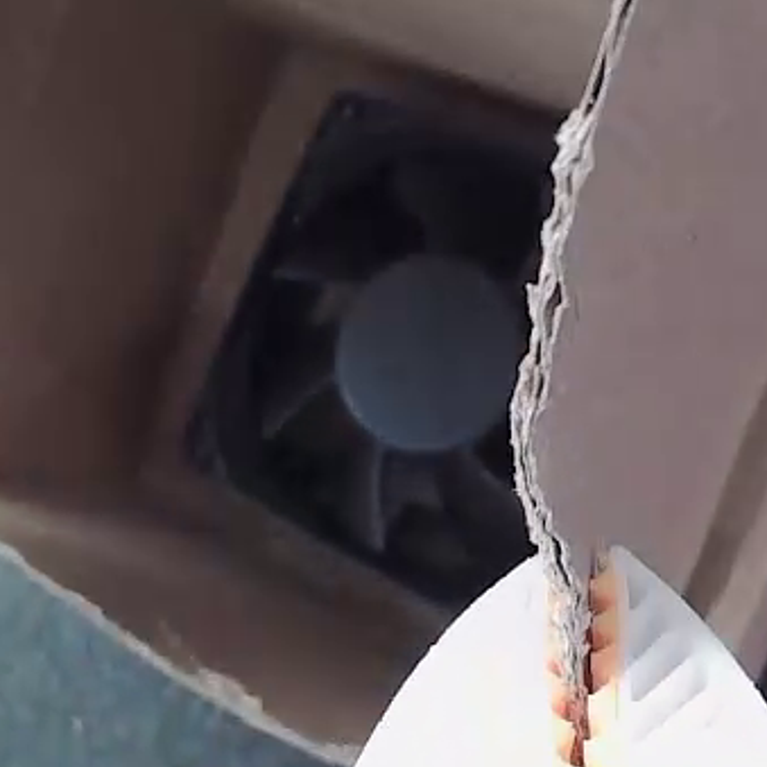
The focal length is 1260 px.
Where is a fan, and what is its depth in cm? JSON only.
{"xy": [397, 383], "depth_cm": 27.4}
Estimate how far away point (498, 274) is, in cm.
27.1
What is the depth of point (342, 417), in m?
0.290
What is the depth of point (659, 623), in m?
0.130
